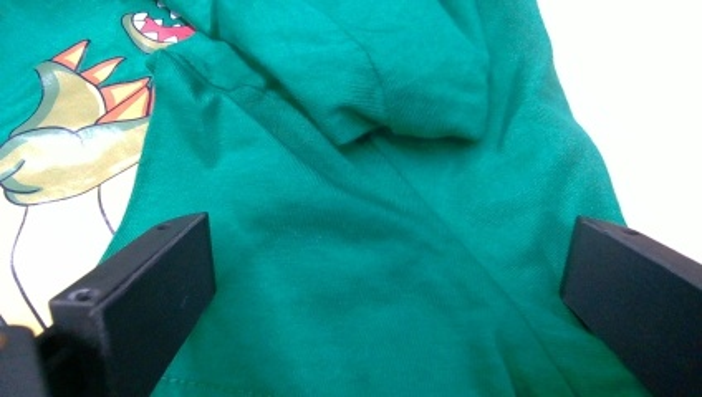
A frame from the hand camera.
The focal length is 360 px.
Which sits further from the lens, the T-shirt seen at (x=373, y=217) or the spot at (x=58, y=85)?
Options: the T-shirt seen at (x=373, y=217) | the spot at (x=58, y=85)
the spot at (x=58, y=85)
Camera-to-spot at (x=262, y=174) range?
Options: 6.0 in | 3.5 in
3.5 in
I want to know how far the T-shirt seen at (x=373, y=217) is from the spot at (x=586, y=209).
Options: 17.7 in | 8.6 in | 2.0 in | 4.1 in
2.0 in
At what distance from the camera does the spot at (x=586, y=209) appear?
Options: 12.1 in | 5.1 in | 3.3 in | 7.9 in
3.3 in
depth of the spot at (x=631, y=245)
Options: 1.5 in | 2.6 in | 4.5 in | 0.9 in
2.6 in
How far is the spot at (x=22, y=262) away from the spot at (x=631, y=245)?
Options: 3.0 in | 5.8 in | 8.2 in | 4.2 in
5.8 in
Find the depth of the spot at (x=22, y=262).
Options: 4.0 in | 2.0 in | 1.0 in | 8.0 in
4.0 in
